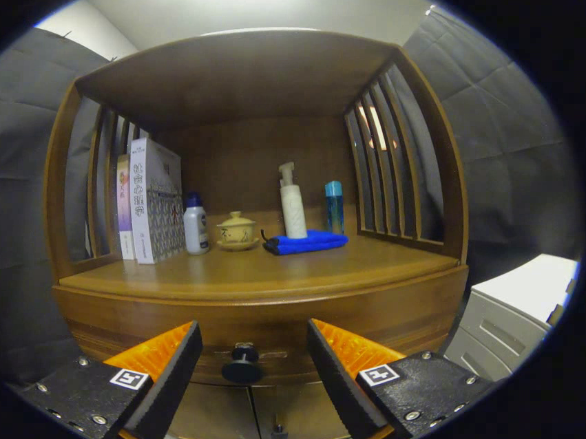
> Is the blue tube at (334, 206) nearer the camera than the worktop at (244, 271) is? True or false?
false
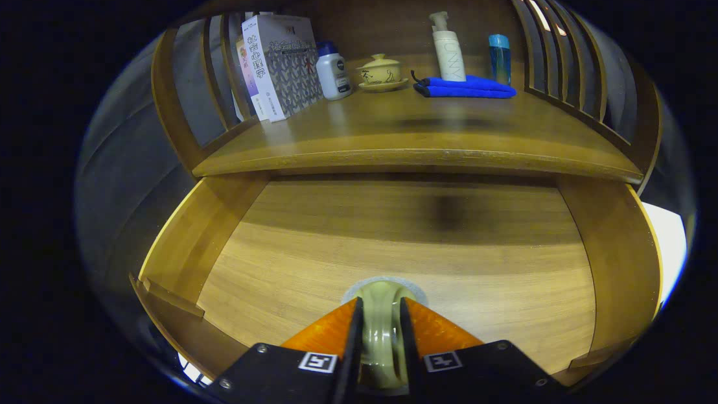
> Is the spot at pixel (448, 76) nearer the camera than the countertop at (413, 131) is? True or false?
false
